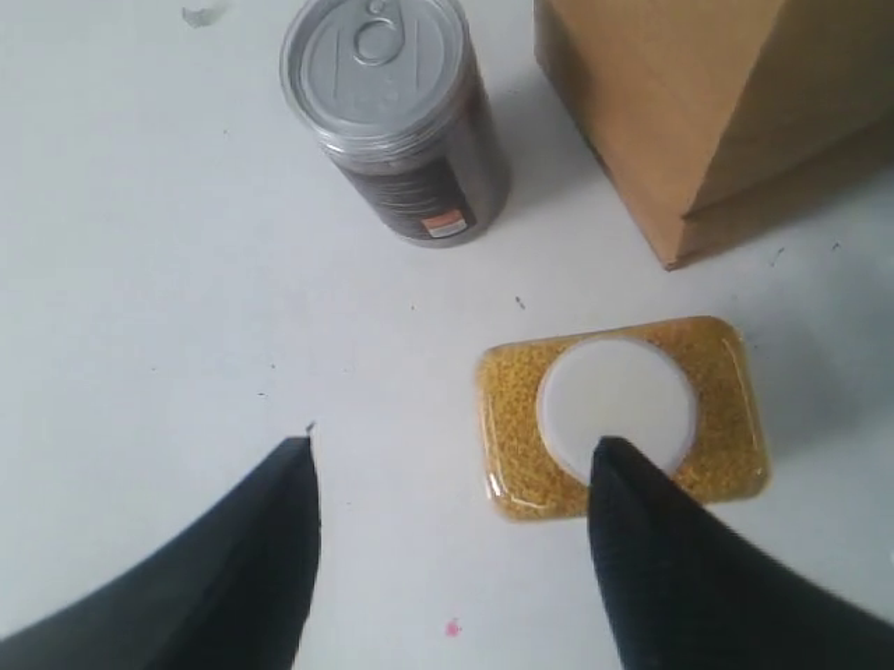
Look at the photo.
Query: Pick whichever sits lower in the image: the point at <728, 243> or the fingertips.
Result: the fingertips
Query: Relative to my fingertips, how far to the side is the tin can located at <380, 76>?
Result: left 1.0 inches
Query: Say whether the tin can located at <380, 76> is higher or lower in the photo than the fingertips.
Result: higher
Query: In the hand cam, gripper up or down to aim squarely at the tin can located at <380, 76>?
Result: up
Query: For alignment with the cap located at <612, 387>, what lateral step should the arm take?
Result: right 1.6 inches
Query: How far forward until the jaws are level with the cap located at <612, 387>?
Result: 2.2 inches
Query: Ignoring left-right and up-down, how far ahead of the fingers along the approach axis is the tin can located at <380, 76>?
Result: 6.7 inches
